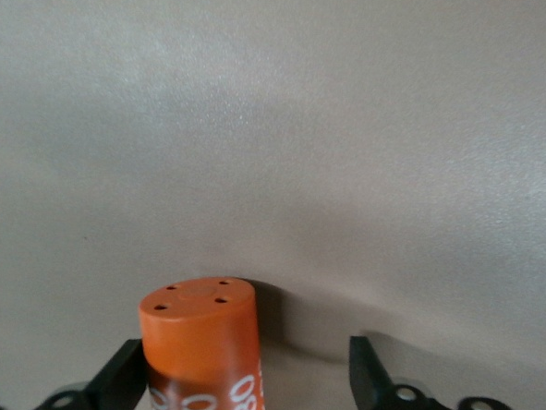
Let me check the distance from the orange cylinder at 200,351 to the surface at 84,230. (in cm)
8.9 cm
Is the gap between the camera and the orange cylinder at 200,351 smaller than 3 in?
no
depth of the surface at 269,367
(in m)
0.160 m
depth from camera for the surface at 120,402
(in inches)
4.9 in
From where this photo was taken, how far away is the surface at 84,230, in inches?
6.6 in
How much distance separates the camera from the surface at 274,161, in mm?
148 mm
